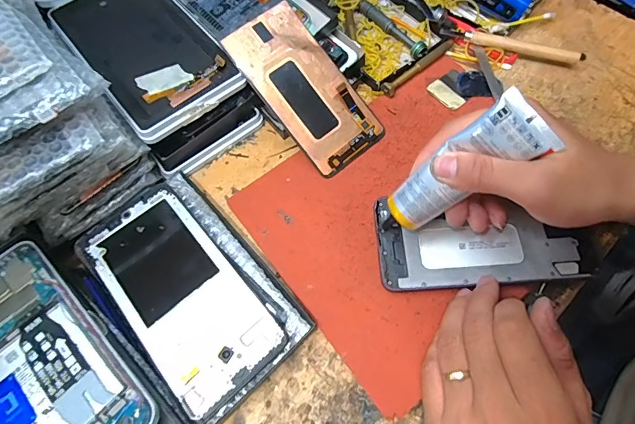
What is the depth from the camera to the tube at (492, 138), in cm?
27.1
